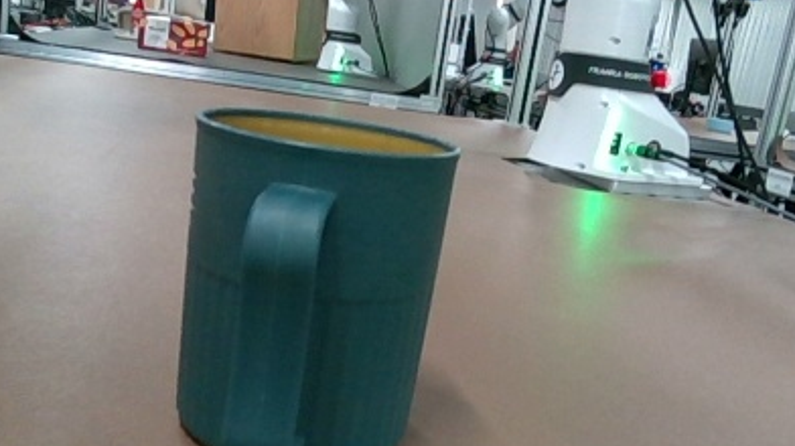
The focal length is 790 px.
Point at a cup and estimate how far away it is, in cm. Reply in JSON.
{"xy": [319, 301], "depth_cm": 22.0}
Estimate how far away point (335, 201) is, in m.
0.216
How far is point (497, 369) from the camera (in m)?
0.324
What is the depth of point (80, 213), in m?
0.464
